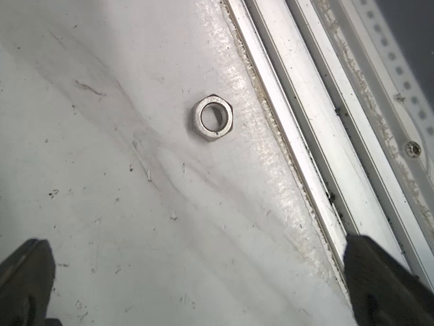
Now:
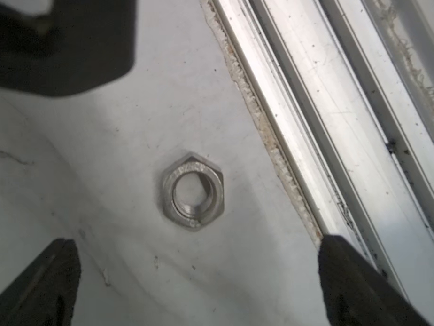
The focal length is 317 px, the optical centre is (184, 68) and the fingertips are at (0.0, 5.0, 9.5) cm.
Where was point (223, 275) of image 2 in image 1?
[228, 180]
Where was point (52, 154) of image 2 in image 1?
[118, 90]
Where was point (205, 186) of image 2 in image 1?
[218, 119]
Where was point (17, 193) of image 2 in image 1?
[92, 113]
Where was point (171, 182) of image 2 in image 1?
[198, 113]
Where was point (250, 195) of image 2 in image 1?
[247, 129]
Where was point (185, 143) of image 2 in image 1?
[207, 91]
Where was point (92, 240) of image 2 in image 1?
[141, 149]
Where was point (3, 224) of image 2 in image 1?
[81, 133]
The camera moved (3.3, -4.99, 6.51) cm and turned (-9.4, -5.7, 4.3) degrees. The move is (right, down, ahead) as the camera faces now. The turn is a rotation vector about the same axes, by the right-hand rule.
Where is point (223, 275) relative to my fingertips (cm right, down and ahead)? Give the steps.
Match in image 1: (228, 180)
Lens distortion: small
Corrected for the turn = (228, 180) rotated by (9.4, 5.7, -4.3) degrees = (264, 121)
Shift in y = 121 − 275 = -154 px
Pixels from centre = 121 − 68 = 53 px
Depth = (focal length × move down − pixels from centre × move ahead) / shift = (317 × (-4.99) − 53 × 6.51) / (-154) = (-1581.83 − 345.03) / (-154) = -1926.86 / (-154) = 12.5 cm
Right of the camera ≈ 1.5 cm
Down from the camera ≈ 7.7 cm
From the fingertips = (right, down, depth) − fingertips = (1.5, 7.7, 12.5) − (0.0, 5.0, 9.5) = (1.5, 2.7, 3.0) cm
Is that point where the fingertips would close? no
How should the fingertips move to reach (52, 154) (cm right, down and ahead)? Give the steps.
Match in image 1: (118, 90)
Lens distortion: small
Corrected for the turn = (118, 90) rotated by (9.4, 5.7, -4.3) degrees = (150, 42)
Shift in y = 42 − 154 = -112 px
Pixels from centre = 42 − 68 = -26 px
Depth = (focal length × move down − pixels from centre × move ahead) / shift = (317 × (-4.99) − (-26) × 6.51) / (-112) = (-1581.83 − (-169.26)) / (-112) = -1412.57 / (-112) = 12.6 cm
Right of the camera ≈ -5.3 cm
Down from the camera ≈ 3.2 cm
From the fingertips = (right, down, depth) − fingertips = (-5.3, 3.2, 12.6) − (0.0, 5.0, 9.5) = (-5.3, -1.8, 3.1) cm
Is that point where the fingertips would close? no
